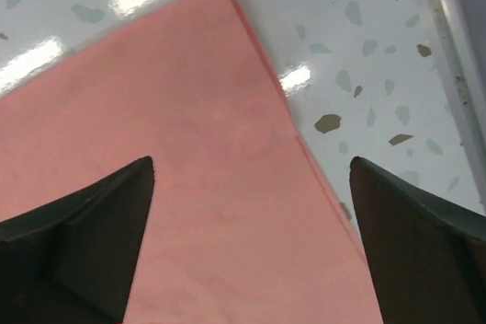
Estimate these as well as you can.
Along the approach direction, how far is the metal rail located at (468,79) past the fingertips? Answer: Approx. 12.3 centimeters
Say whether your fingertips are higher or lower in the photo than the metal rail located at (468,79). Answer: Lower
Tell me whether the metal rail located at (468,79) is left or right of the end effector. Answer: Right
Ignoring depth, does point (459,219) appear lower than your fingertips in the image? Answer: Yes
